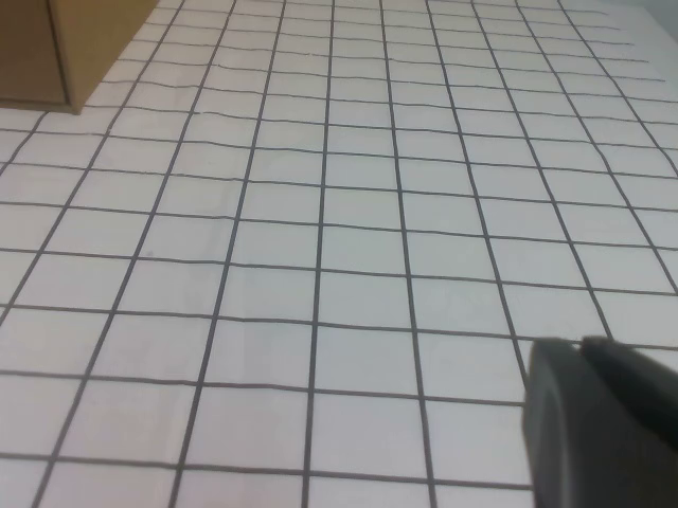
1. Quick one: the spot at (85, 445) nearer the lens than the spot at (189, 18)?
[A] Yes [B] No
A
2. Please tell me the depth of the spot at (317, 414) as seen from the camera.
[A] 26.9 centimeters [B] 44.8 centimeters [C] 74.6 centimeters
A
3. Is the spot at (170, 442) or the spot at (39, 195) the nearer one?
[A] the spot at (39, 195) [B] the spot at (170, 442)
B
4. what is distance of the spot at (637, 131) to the camera
[A] 189.9 centimeters [B] 379.3 centimeters [C] 47.6 centimeters [D] 95.0 centimeters
C
5. Give the 3D distance separating the spot at (159, 176) and the spot at (317, 414).
[A] 48.5 centimeters [B] 30.8 centimeters [C] 19.6 centimeters
C
6. In this picture, how far from the camera is the spot at (159, 176)?
[A] 39.2 centimeters [B] 63.0 centimeters [C] 24.4 centimeters
A
